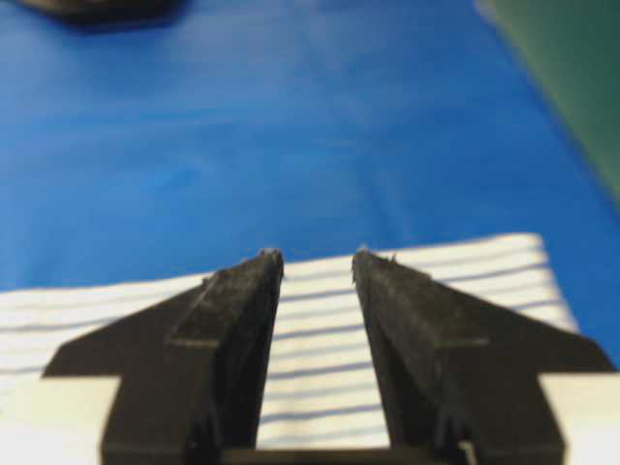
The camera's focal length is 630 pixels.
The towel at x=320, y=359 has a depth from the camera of 38.1 centimeters.
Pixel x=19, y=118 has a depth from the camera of 50.0 centimeters.
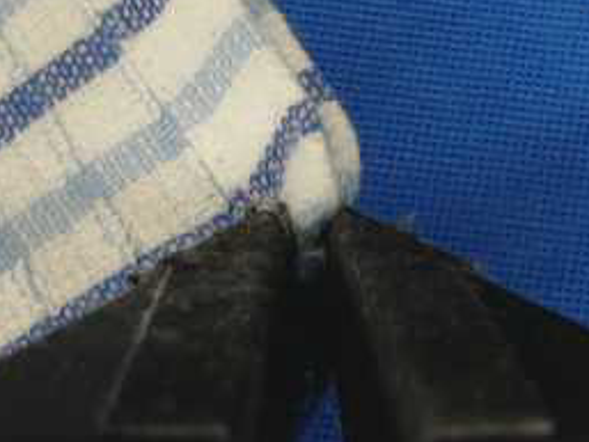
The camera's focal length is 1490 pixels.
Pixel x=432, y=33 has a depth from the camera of 20.5 centimeters.
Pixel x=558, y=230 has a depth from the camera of 19.6 centimeters.
